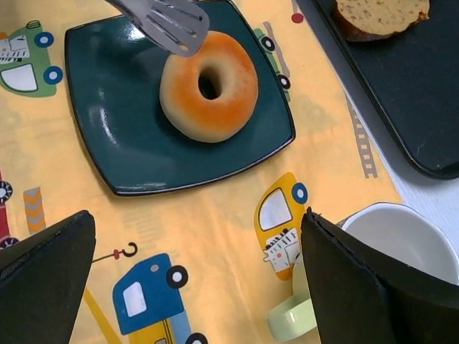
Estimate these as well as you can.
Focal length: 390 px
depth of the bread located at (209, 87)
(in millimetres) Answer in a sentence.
I'd estimate 344 millimetres.
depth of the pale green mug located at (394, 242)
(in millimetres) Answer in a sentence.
I'd estimate 255 millimetres.
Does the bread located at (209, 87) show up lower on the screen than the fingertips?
No.
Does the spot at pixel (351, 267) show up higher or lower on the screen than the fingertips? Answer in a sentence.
The spot at pixel (351, 267) is lower in the photo.
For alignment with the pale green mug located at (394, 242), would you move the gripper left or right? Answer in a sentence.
For the pale green mug located at (394, 242), it's right.
